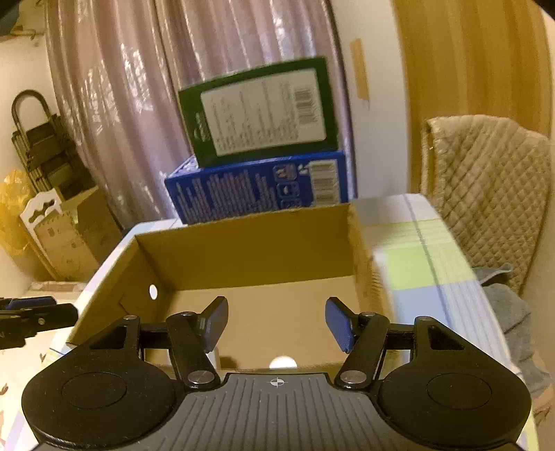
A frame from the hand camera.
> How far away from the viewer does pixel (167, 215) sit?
1700 mm
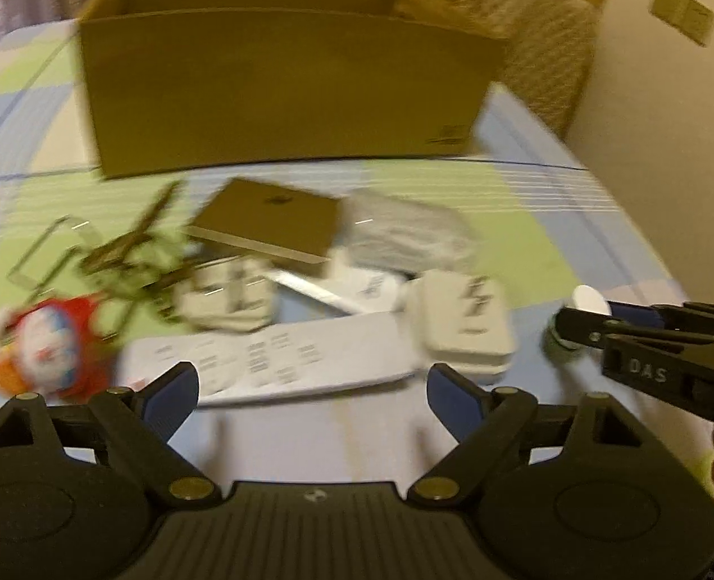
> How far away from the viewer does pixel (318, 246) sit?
242 mm
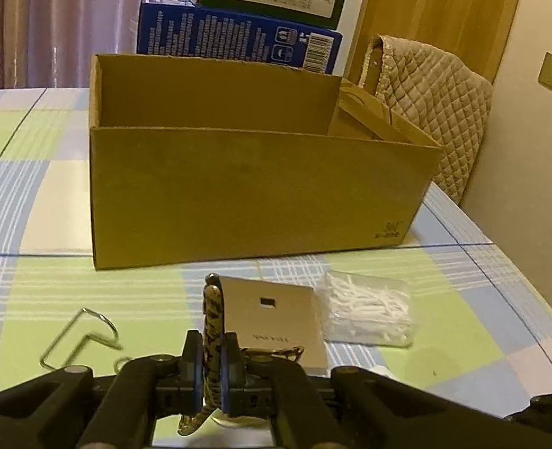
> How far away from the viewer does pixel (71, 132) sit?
489 mm
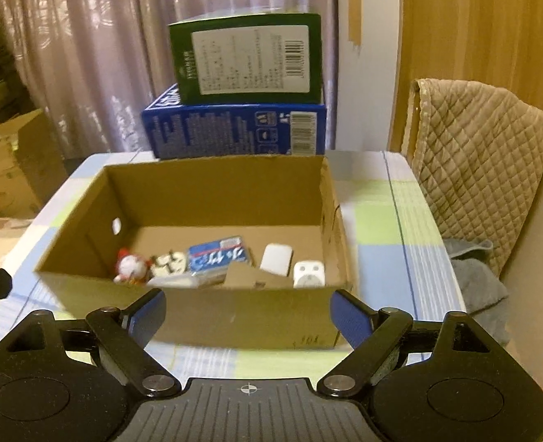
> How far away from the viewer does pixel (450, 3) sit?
418 mm
